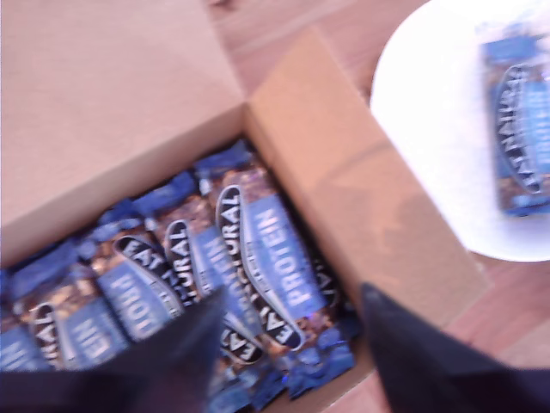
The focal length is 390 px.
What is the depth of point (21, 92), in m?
0.162
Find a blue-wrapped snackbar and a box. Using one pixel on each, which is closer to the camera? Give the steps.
Blue-wrapped snackbar: at (306, 346), depth ≈ 20.5 cm
Box: at (121, 90), depth ≈ 17.5 cm
Compare the depths: 17.5 < 20.5
Answer: box
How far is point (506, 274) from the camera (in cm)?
28.8
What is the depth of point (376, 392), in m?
0.265
